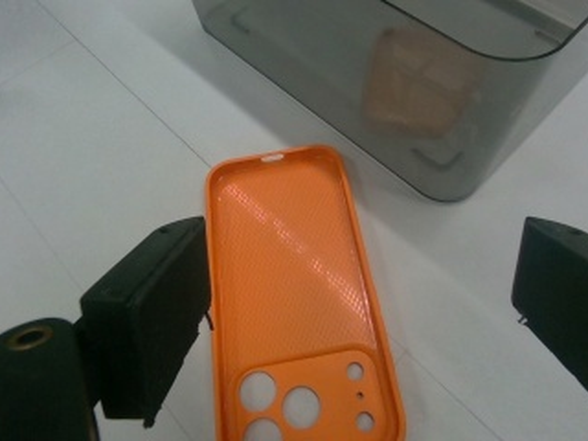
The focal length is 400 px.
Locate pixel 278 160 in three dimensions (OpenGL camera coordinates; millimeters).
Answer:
(-8, 34, -226)

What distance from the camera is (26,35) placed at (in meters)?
0.303

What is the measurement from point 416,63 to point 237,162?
0.113m

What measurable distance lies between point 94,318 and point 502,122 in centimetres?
14.4

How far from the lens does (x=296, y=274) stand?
0.652 feet

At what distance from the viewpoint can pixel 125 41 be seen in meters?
0.290

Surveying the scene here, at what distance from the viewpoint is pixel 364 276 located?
0.190 m

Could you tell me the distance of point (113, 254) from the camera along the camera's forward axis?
21.9 centimetres

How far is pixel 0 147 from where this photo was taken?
0.260m

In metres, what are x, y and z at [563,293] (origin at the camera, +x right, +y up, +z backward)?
(0.055, -0.015, -0.078)

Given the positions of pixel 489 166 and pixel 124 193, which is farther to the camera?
pixel 124 193

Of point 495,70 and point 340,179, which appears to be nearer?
point 495,70

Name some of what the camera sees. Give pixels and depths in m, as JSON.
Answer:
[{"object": "orange phone case", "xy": [298, 296], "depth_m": 0.194}]

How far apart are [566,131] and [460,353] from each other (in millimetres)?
144

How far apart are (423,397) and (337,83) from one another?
151mm

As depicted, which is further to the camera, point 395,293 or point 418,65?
point 395,293

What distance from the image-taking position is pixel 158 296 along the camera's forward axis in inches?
2.93

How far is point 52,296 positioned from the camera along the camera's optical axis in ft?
0.698
